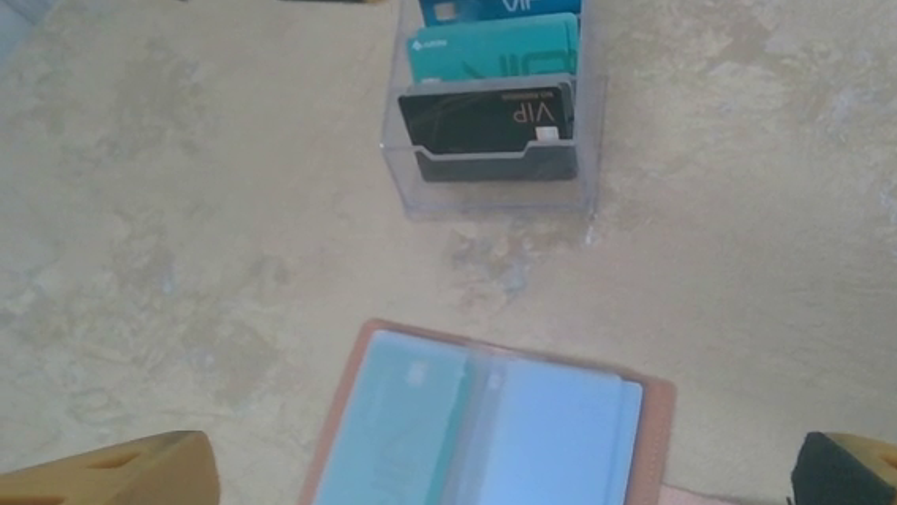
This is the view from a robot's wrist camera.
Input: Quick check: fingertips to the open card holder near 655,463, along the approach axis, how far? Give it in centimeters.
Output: 12.3 centimetres
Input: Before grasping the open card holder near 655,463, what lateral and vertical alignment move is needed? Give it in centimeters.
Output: 6.2 centimetres right / 13.0 centimetres down
